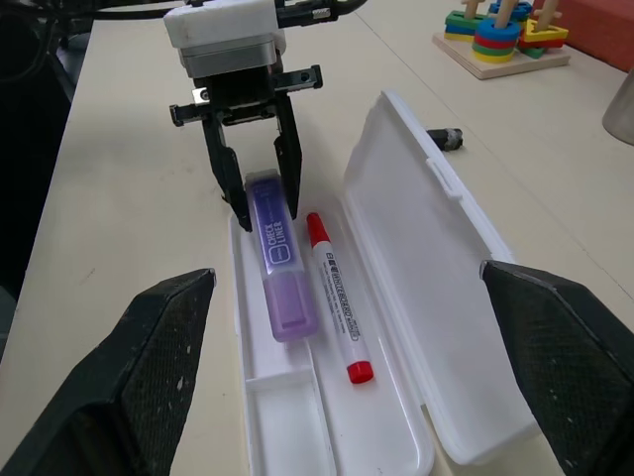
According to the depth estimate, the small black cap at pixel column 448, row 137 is 34.9 centimetres from the camera.
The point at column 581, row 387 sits 6.5 centimetres from the camera.
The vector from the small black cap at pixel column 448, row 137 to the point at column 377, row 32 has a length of 28.8 centimetres.
